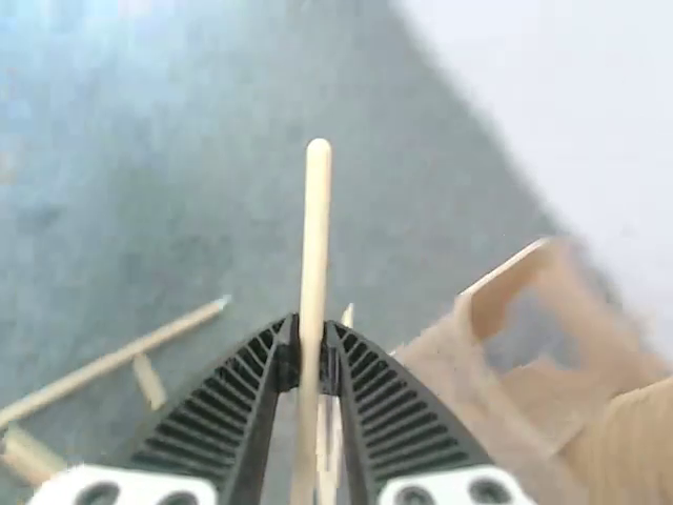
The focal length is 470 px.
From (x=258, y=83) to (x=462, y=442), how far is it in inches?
15.41

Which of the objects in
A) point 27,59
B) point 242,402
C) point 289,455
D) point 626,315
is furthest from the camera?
point 626,315

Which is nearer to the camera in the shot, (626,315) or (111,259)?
(111,259)

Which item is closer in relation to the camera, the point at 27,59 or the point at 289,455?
the point at 289,455

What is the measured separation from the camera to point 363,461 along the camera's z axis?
0.270 feet

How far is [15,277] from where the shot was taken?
28.8 cm

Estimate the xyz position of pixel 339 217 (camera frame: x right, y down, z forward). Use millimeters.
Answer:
(-6, -29, 377)

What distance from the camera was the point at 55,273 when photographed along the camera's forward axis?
0.970 ft

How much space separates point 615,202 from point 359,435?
39.9 centimetres

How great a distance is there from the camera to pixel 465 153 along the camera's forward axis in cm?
45.3

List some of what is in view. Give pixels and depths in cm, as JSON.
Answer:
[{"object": "basket", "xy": [548, 346], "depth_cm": 38.5}, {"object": "chopstick", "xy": [313, 231], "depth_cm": 12.5}]

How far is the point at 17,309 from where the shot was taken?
281mm

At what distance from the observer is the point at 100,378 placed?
0.279 m

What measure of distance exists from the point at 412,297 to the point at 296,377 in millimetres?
252

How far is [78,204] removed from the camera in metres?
0.318

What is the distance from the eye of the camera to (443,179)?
1.410 ft

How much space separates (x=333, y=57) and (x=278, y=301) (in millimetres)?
260

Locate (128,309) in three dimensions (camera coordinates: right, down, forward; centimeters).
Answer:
(-13.7, 3.6, 29.9)
